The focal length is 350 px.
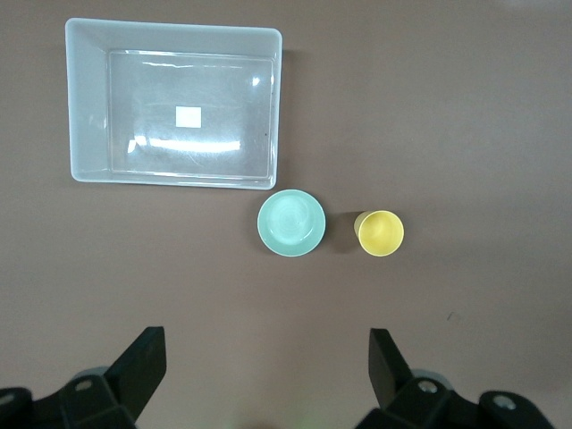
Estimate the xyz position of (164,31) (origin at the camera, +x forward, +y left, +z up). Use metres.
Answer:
(0.521, 0.189, 0.283)

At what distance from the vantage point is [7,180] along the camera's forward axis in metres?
0.63

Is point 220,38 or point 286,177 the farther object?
point 286,177

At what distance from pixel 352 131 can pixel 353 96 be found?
2.50 inches

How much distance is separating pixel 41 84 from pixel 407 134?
66.5 centimetres

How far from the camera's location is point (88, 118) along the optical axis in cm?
56.5

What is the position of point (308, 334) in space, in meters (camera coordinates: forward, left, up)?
(0.684, -0.040, -0.230)

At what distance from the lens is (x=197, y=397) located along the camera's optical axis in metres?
0.69

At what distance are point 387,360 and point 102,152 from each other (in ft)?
2.08

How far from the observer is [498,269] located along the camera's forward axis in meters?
0.68

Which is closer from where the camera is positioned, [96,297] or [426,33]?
[426,33]

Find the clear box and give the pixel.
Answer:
(85,107)

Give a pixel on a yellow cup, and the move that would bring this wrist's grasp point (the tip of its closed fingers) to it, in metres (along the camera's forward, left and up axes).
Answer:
(380,232), offset (0.460, -0.175, 0.036)

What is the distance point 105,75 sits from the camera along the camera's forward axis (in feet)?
1.99

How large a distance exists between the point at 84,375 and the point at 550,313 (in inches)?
33.22

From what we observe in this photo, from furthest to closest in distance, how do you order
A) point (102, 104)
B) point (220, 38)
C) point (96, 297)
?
point (96, 297)
point (102, 104)
point (220, 38)

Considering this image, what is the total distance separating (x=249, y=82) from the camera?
619 mm

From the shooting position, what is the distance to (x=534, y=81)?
0.63 metres

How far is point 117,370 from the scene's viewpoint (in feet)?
0.38

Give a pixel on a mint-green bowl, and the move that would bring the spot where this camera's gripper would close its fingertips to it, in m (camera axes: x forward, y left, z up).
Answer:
(290, 222), offset (0.490, -0.014, 0.053)
